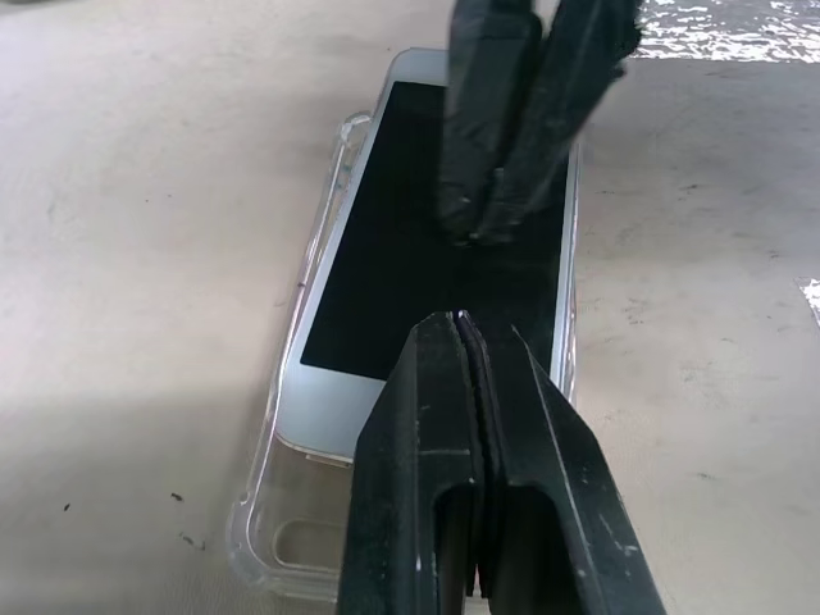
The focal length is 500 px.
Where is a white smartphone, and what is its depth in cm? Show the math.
Location: (388, 272)
Opposite edges: (329, 234), (567, 325)
Size in pixels = √((567 - 329)² + (325 - 234)²) = 255 px
True size ≈ 5.9 cm
Distance from the camera = focal length × true size / size in pixels = 500 × 5.9 / 255 = 11.6 cm
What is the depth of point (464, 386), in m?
0.070
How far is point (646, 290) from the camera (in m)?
0.118
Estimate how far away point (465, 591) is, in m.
0.062
